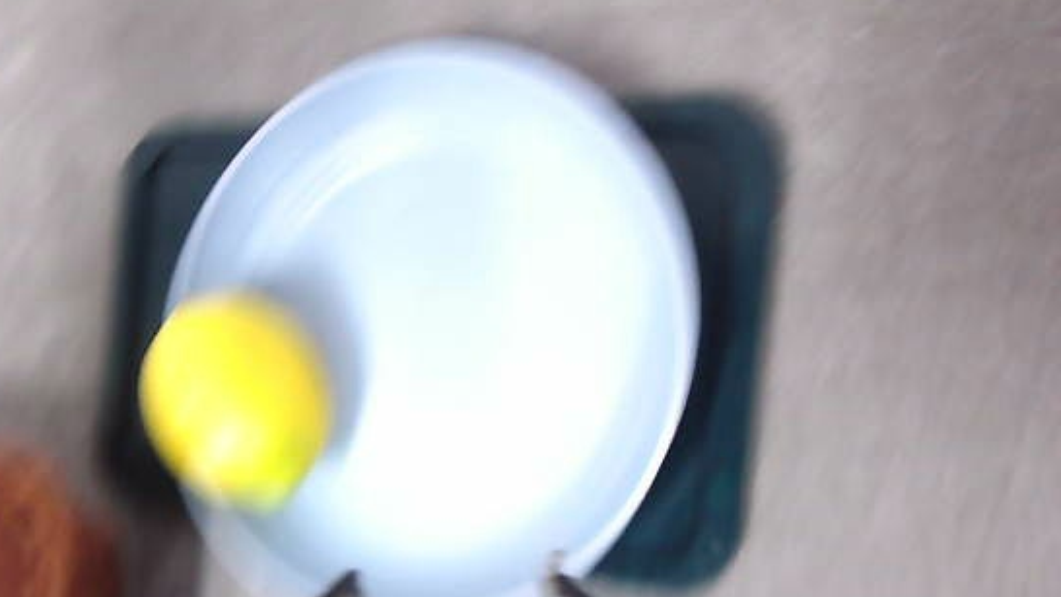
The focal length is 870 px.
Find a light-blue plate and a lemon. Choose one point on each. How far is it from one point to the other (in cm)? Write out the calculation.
Light-blue plate: at (500, 351), depth ≈ 29.7 cm
Lemon: at (236, 397), depth ≈ 28.2 cm
Difference across the image ≈ 8.7 cm
Depth difference = 29.7 − 28.2 = 1.5 cm
Distance = √(difference across the image² + depth difference²) = √(8.7² + 1.5²) = 8.8 cm
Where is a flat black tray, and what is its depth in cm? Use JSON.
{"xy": [719, 405], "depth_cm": 27.1}
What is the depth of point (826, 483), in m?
0.26
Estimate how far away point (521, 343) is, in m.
0.29
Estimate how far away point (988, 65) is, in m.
0.25
